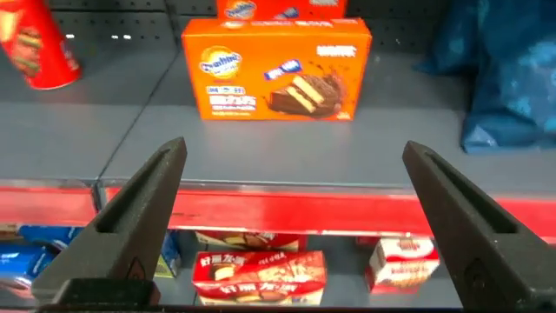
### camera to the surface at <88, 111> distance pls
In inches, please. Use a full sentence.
Looking through the camera, the surface at <88, 111> is about 14.0 inches away.

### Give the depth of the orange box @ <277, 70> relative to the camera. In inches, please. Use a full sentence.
The camera sees the orange box @ <277, 70> at a depth of 11.4 inches.

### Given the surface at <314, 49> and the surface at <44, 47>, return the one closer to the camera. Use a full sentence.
In this photo, of the surface at <314, 49> and the surface at <44, 47>, the one closer to the camera is the surface at <314, 49>.

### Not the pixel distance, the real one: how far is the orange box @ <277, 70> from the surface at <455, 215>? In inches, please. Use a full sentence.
Measured point to point, the orange box @ <277, 70> and the surface at <455, 215> are 9.3 inches apart.

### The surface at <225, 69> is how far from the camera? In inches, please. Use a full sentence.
From where the picture was taken, the surface at <225, 69> is about 11.5 inches away.

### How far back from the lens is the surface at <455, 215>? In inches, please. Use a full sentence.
Looking through the camera, the surface at <455, 215> is about 3.4 inches away.

